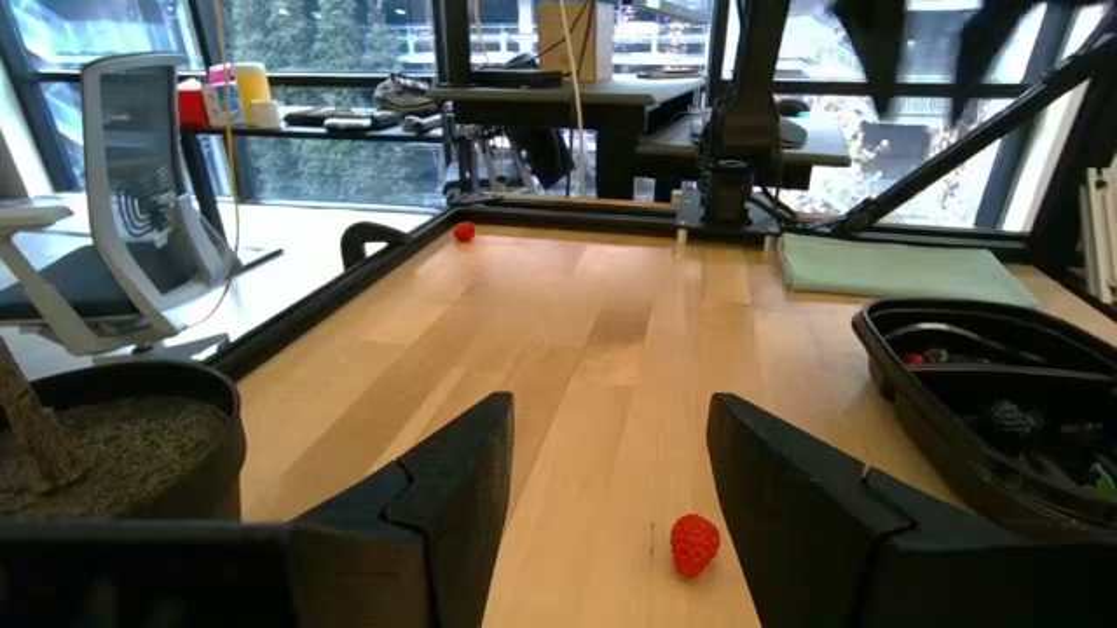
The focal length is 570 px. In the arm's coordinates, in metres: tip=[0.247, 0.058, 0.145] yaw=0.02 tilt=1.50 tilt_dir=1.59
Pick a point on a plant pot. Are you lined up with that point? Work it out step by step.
Plant pot: pixel (199, 494)
Going straight down, the gripper lands: below the image
Error right in the image ≈ -0.152 m
Error up in the image ≈ 0.079 m
Image right, in the arm's axes = (cos(yaw), sin(yaw)) = (cos(0.02), sin(0.02)) = (1.000, 0.020)
Image up, in the arm's axes = (-sin(yaw), cos(yaw)) = (-0.020, 1.000)
Move = error right × image right + error up × image up = -0.152 × (1.000, 0.020) + 0.079 × (-0.020, 1.000) = (-0.154, 0.076) m
Target = tip + move = (0.247, 0.058) + (-0.154, 0.076) = (0.093, 0.134) m
Length of the move = √((-0.154)² + 0.076²) = 0.172 m
Lined up (within 0.02 m)? 0.172 ≥ 0.02, so no
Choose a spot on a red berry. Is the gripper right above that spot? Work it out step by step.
Red berry: pixel (695, 539)
Going straight down, the gripper lands: below the image
Error right in the image ≈ 0.057 m
Error up in the image ≈ 0.122 m
Image right, in the arm's axes = (cos(yaw), sin(yaw)) = (cos(0.02), sin(0.02)) = (1.000, 0.020)
Image up, in the arm's axes = (-sin(yaw), cos(yaw)) = (-0.020, 1.000)
Move = error right × image right + error up × image up = 0.057 × (1.000, 0.020) + 0.122 × (-0.020, 1.000) = (0.055, 0.123) m
Target = tip + move = (0.247, 0.058) + (0.055, 0.123) = (0.302, 0.181) m
Length of the move = √(0.055² + 0.123²) = 0.135 m
Lined up (within 0.02 m)? 0.135 ≥ 0.02, so no
